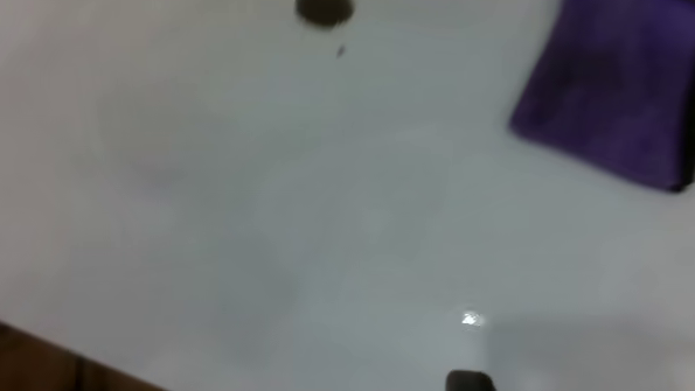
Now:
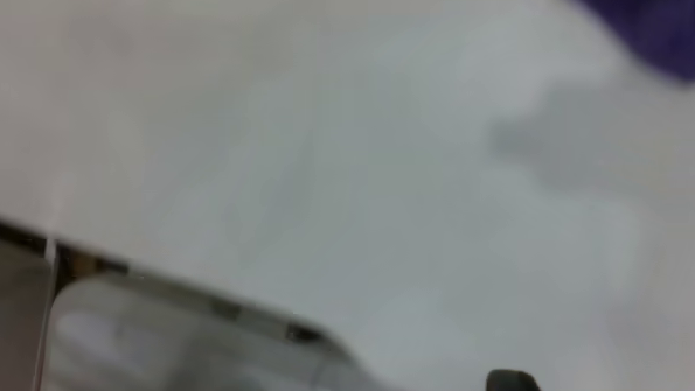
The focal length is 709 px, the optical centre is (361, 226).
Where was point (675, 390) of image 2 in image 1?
out of view
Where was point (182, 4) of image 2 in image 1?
[206, 100]
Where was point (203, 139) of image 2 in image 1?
[202, 225]
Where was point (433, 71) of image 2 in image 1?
[438, 170]
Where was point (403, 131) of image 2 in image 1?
[406, 224]
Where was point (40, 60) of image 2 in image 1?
[52, 143]
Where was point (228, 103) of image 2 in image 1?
[234, 191]
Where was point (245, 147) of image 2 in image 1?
[244, 235]
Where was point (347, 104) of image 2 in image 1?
[353, 196]
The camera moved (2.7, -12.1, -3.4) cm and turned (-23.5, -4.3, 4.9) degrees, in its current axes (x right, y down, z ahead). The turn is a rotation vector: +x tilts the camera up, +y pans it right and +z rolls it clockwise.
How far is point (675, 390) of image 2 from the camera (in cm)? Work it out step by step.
Same point in image 1: out of view, so can't triangulate
Estimated depth ≈ 43.9 cm
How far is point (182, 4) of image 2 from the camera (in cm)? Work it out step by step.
Same point in image 1: (206, 100)
Lens distortion: small
With the camera's turn undone = (206, 100) rotated by (23.5, 4.3, -4.9) degrees = (214, -224)
Parallax in y = -224 - 4 = -228 px
Pixels from centre = -224 - 226 = -450 px
Depth = (focal length · move down - pixels from centre · move ahead) / parallax = (709 · (-12.1) - (-450) · (-3.4)) / (-228) = (-8578.9 - 1530) / (-228) = -10108.9 / (-228) = 44.3 cm
